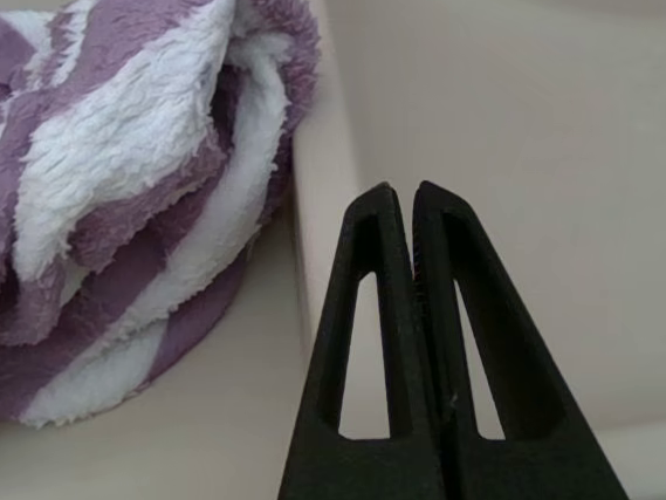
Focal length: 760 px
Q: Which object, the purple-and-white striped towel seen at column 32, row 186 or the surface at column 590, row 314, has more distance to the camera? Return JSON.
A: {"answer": "surface at column 590, row 314"}
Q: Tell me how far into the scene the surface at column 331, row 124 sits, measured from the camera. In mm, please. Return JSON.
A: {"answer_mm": 191}
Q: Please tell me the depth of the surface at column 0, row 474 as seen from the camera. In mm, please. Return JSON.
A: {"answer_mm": 205}
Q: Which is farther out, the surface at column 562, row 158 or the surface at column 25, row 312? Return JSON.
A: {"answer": "surface at column 562, row 158"}
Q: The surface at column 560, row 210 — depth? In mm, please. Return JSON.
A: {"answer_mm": 315}
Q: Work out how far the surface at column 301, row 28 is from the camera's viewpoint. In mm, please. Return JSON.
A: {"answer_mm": 185}
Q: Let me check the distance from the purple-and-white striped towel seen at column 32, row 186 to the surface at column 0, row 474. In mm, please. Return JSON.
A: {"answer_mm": 94}
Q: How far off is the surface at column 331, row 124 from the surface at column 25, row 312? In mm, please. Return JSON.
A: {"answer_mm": 85}
